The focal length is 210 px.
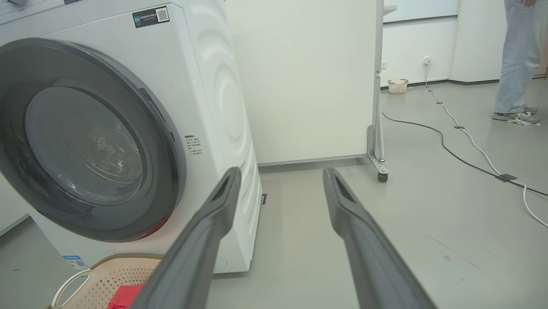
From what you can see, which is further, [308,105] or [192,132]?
[308,105]

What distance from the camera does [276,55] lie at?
0.885 metres

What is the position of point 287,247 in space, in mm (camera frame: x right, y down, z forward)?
(52, 258, 723)

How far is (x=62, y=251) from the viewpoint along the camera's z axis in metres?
0.629

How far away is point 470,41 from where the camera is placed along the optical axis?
242.1cm

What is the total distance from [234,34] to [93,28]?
1.997 ft

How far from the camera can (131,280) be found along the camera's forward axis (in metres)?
0.627

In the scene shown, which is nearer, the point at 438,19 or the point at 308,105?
the point at 308,105

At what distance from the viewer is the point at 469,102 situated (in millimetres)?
1865

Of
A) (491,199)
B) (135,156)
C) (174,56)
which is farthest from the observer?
(491,199)

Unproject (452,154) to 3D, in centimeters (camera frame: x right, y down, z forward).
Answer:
(97.1, -9.9, 109.7)

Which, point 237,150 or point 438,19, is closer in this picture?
point 237,150

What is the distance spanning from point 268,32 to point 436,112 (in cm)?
171.0

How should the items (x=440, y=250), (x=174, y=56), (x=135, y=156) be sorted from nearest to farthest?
(x=174, y=56) → (x=135, y=156) → (x=440, y=250)

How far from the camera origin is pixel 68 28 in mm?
361

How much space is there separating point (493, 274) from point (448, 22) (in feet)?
11.597

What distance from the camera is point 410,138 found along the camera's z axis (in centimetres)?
136.3

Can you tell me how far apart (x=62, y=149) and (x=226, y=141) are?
1.374ft

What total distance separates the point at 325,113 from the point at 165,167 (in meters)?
0.781

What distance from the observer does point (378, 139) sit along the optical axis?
1.043 m

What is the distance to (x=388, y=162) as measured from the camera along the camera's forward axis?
44.34 inches

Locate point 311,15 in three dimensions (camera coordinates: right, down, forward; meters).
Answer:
(0.156, -0.625, 0.813)

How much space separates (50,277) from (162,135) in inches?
33.66
